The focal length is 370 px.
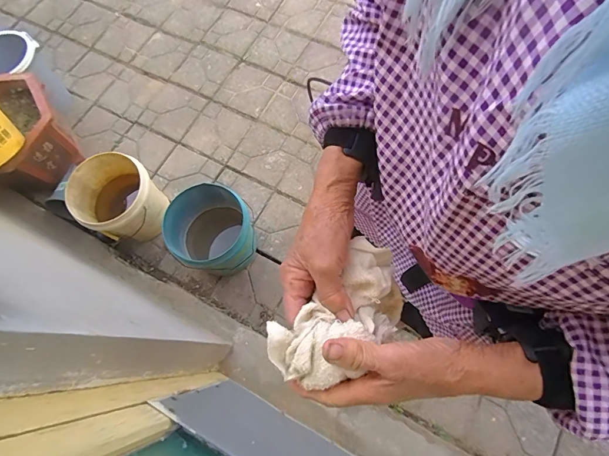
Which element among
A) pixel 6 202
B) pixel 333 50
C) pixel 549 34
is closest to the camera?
pixel 549 34

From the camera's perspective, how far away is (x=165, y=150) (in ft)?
5.02

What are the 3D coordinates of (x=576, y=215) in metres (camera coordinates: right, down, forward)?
(0.104, -0.005, 0.142)

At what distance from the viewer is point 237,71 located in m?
1.62

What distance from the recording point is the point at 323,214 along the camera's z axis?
13.66 inches

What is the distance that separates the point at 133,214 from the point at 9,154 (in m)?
0.43

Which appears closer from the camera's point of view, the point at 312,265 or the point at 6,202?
the point at 312,265

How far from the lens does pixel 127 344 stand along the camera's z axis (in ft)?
2.07

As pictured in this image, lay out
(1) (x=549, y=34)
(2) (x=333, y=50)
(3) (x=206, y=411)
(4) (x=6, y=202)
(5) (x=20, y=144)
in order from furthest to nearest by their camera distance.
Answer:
(2) (x=333, y=50), (4) (x=6, y=202), (5) (x=20, y=144), (3) (x=206, y=411), (1) (x=549, y=34)

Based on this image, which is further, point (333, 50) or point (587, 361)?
point (333, 50)

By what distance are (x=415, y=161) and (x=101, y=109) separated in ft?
5.64

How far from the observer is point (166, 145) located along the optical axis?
5.052 feet

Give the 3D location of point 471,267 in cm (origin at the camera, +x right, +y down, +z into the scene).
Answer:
(13.2, 3.1, 29.5)

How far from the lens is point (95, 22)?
181.9 centimetres

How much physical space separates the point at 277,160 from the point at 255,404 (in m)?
0.88

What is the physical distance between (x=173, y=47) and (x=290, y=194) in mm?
952

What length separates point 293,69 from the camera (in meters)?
1.63

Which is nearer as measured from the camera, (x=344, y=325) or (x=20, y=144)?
(x=344, y=325)

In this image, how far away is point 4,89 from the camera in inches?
51.35

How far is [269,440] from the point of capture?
100.5 centimetres

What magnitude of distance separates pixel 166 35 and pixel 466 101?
189.3cm

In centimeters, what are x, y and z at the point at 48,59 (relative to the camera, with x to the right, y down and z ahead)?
(-120.3, -79.2, 174.8)

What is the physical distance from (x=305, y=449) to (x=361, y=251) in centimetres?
83.7
